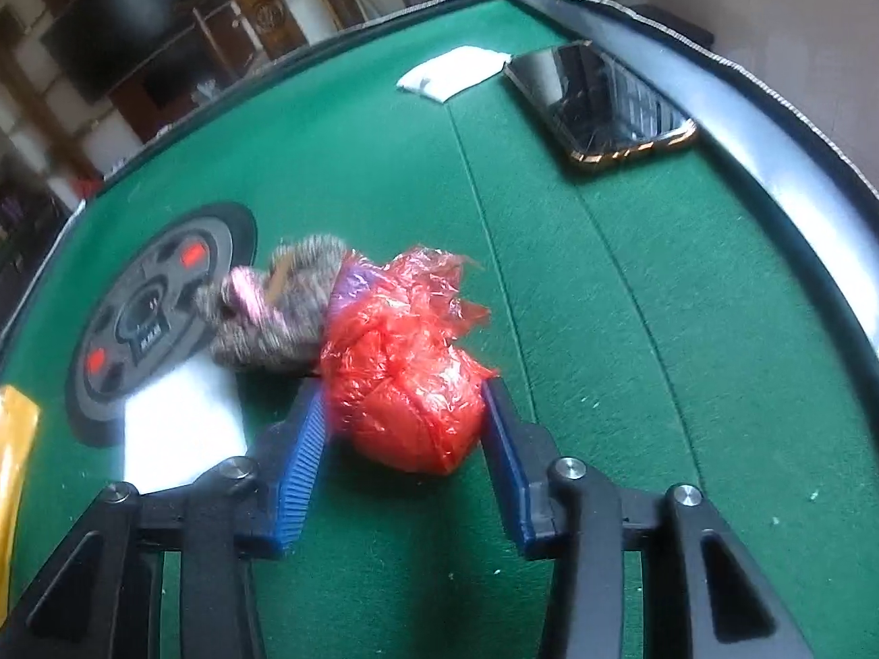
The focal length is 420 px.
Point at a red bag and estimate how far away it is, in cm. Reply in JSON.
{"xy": [403, 393], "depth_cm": 10.3}
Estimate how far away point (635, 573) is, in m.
0.087
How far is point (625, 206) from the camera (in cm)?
17.0
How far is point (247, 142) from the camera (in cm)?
42.4
